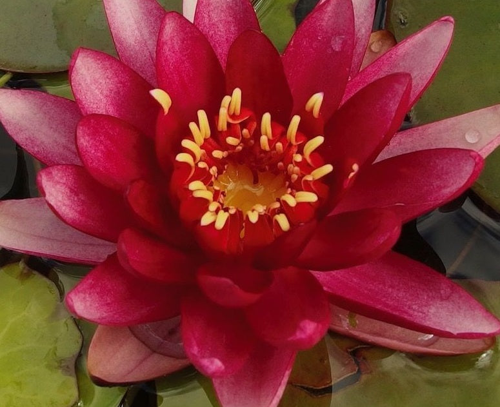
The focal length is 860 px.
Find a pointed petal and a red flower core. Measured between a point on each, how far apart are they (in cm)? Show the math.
Pointed petal: pixel (402, 335), depth ≈ 18.5 cm
Red flower core: pixel (248, 177), depth ≈ 19.8 cm
Gap across the image ≈ 4.8 cm
Depth gap = 19.8 - 18.5 = 1.3 cm
Distance = √(gap across the image² + depth gap²) = √(4.8² + 1.3²) = 5.0 cm
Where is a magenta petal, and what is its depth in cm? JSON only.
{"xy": [413, 182], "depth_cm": 17.5}
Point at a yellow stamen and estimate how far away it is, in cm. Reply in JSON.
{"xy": [293, 129], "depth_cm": 18.0}
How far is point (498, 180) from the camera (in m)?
0.208
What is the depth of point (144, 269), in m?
0.161
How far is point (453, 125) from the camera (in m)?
0.191
